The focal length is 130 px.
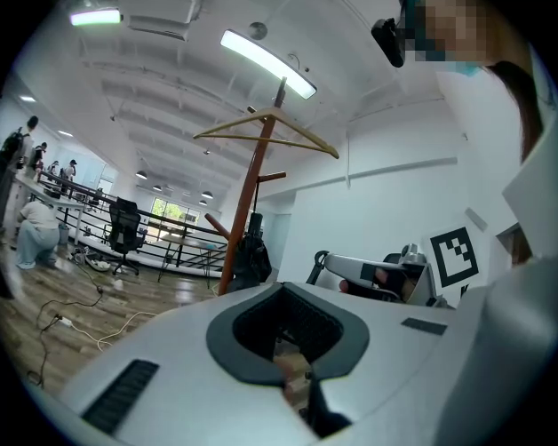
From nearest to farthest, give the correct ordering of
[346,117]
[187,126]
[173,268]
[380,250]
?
[380,250] → [346,117] → [173,268] → [187,126]

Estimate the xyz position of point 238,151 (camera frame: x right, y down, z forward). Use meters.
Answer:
(-1.180, -2.082, 3.535)

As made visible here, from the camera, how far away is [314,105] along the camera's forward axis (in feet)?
5.79

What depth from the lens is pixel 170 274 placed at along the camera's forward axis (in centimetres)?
213.1

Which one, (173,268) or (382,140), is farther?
(173,268)

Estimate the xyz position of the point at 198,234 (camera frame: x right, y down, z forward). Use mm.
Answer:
(-1847, 285, 2819)

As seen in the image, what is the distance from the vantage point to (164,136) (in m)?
2.71

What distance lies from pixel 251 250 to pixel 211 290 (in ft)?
8.09

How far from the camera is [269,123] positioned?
0.37 m

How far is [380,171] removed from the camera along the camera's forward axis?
1.25 meters

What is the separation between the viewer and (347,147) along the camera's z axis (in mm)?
1613

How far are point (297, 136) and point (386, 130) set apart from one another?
1.77 m

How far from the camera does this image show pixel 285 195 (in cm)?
277.3

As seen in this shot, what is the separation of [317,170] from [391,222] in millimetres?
1329

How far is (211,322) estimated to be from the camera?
0.06m

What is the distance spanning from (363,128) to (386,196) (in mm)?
1103

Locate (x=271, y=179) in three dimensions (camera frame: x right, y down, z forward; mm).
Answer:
(-22, -126, 370)

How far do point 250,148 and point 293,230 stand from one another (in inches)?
107.46

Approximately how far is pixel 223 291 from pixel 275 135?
306.8 cm

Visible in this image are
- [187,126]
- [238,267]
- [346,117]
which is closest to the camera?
[238,267]

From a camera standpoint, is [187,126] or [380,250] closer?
[380,250]

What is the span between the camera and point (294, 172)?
2.46 m

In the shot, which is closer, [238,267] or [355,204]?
[238,267]
